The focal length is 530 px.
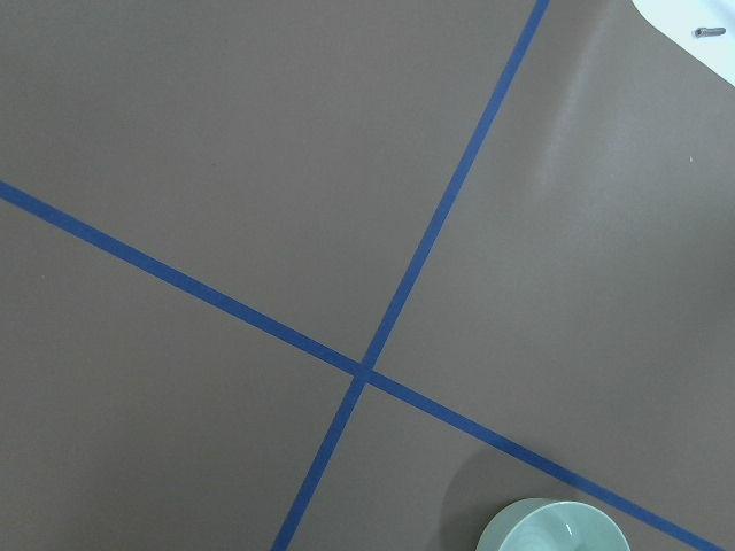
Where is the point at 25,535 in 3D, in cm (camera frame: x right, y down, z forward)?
(-20.8, 15.6, 32.2)

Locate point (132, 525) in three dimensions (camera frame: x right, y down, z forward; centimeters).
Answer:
(-14.9, 15.6, 33.7)

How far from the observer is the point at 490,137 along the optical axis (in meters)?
0.427

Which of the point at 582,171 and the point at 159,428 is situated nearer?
the point at 159,428

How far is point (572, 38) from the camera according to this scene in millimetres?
455

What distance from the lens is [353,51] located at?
0.402 metres

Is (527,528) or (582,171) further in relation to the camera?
(582,171)

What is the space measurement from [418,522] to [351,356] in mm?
130

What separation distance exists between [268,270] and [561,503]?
0.258 metres

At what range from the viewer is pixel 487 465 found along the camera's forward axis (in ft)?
1.323

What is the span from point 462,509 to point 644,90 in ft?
1.268

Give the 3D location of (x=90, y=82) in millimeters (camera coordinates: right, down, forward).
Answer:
(-184, -130, 352)

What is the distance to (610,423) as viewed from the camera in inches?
17.04

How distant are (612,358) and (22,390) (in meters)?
0.428

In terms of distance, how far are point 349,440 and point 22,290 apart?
0.233 m

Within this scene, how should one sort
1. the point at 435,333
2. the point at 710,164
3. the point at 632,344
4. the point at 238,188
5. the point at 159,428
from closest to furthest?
the point at 159,428 → the point at 238,188 → the point at 435,333 → the point at 632,344 → the point at 710,164

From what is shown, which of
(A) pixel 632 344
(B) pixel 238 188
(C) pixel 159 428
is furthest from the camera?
(A) pixel 632 344

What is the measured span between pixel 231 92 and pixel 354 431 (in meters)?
0.255

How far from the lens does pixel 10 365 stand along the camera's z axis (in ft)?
1.073

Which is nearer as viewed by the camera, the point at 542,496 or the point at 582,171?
the point at 542,496

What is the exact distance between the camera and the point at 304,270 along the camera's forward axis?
379mm

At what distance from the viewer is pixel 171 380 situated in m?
0.351

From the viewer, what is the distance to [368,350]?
15.22 inches
